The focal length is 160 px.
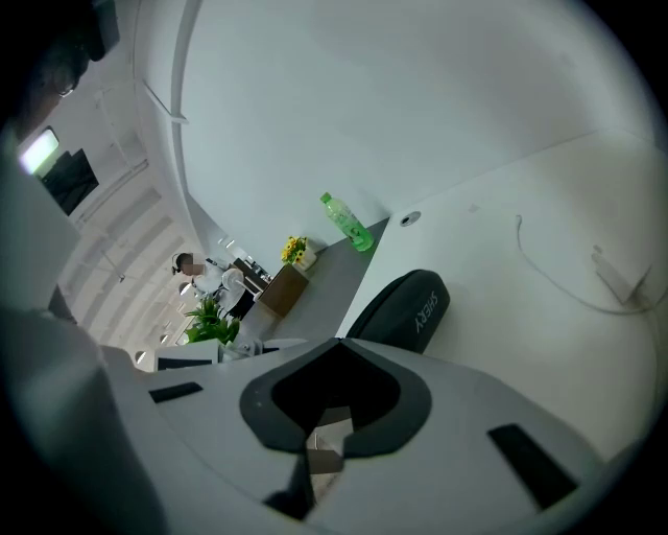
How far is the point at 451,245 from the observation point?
0.821ft

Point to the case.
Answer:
(403, 308)

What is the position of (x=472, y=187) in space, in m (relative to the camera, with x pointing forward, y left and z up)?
(0.297, -0.334, 0.188)

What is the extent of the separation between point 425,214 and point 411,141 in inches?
7.96

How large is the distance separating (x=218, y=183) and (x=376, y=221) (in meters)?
1.09

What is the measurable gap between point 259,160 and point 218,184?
0.55 meters

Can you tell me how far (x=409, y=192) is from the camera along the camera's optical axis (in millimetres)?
441

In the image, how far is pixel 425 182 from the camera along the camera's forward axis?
0.40 meters

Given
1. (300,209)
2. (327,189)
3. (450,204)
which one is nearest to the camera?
(450,204)

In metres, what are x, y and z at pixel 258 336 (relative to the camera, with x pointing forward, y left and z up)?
(0.580, 0.330, -0.307)

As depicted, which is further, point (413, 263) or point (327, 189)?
point (327, 189)

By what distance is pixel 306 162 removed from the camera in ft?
1.72

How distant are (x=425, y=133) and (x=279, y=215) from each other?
0.76 meters

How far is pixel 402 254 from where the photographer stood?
0.33m

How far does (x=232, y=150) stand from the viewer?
24.48 inches

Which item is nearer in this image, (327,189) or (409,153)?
(409,153)

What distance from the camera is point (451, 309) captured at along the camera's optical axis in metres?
0.18

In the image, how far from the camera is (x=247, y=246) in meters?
1.35
